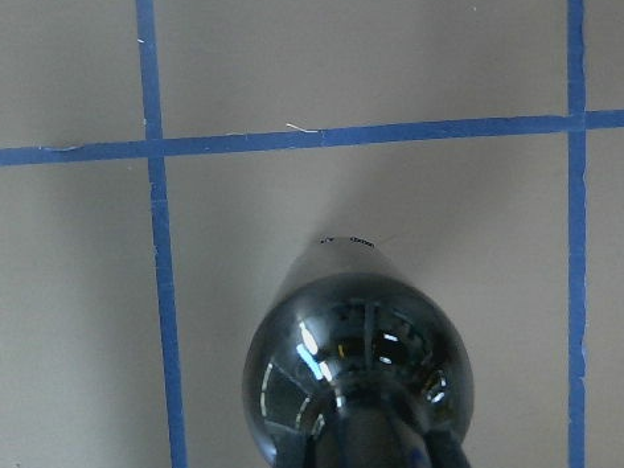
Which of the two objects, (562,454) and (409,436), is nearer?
(409,436)

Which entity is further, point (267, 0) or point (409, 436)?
point (267, 0)

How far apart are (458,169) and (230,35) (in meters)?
0.151

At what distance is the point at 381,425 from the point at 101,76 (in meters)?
0.291

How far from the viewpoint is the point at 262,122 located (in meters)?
0.353

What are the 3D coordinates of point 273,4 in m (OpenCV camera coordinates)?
(-0.022, -0.129, 0.346)

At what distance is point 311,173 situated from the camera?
354 millimetres

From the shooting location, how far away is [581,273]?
1.144 feet

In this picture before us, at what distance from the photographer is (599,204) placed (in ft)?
1.129

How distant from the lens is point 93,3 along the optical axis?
35.3 centimetres

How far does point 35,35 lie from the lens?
358 millimetres

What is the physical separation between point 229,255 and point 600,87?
0.232 metres

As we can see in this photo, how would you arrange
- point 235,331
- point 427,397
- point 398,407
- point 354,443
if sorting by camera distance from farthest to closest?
point 235,331 > point 427,397 > point 398,407 > point 354,443

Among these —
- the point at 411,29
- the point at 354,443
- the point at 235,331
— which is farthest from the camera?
the point at 235,331

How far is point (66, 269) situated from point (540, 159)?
0.285 m

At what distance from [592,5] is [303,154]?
0.179 metres

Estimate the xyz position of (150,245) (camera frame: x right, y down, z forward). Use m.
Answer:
(-0.096, 0.007, 0.366)

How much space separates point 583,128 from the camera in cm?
34.1

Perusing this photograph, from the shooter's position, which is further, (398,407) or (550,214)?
(550,214)

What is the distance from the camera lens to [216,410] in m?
0.373

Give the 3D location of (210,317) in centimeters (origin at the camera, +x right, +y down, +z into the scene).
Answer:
(-6.1, 5.0, 36.8)

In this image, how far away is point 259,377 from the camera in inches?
7.43

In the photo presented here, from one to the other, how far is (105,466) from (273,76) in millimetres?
260
